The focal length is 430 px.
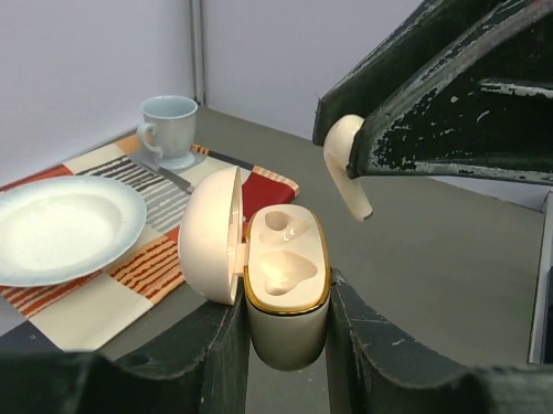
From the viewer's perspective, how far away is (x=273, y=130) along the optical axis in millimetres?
845

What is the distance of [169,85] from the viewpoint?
0.91m

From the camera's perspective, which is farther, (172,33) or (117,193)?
(172,33)

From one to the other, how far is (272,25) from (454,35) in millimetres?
760

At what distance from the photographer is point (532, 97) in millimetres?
110

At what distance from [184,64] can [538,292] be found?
0.77m

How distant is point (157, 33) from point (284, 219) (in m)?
0.80

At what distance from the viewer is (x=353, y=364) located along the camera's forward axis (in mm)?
76

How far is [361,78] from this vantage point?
0.12 m

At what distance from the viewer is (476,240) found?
601mm

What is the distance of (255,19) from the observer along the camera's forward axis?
83.4 centimetres

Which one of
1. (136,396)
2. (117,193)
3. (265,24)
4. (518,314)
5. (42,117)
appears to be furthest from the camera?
(265,24)

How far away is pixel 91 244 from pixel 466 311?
450mm

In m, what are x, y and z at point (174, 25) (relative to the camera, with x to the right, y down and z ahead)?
(-0.200, -0.356, 0.865)

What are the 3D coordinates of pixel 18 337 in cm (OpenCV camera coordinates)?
(-25.7, 13.0, 42.5)

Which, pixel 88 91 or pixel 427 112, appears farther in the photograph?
pixel 88 91

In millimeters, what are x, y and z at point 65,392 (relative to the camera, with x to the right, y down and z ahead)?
(-16, 14, 33)

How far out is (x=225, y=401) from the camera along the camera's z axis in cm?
7.6

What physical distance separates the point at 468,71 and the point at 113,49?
77.0 cm

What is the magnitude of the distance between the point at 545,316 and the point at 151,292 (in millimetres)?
448

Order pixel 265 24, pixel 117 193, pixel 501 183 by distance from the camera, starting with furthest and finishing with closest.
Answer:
pixel 265 24 → pixel 501 183 → pixel 117 193

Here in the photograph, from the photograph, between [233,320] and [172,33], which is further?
[172,33]

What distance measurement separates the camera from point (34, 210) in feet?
1.82
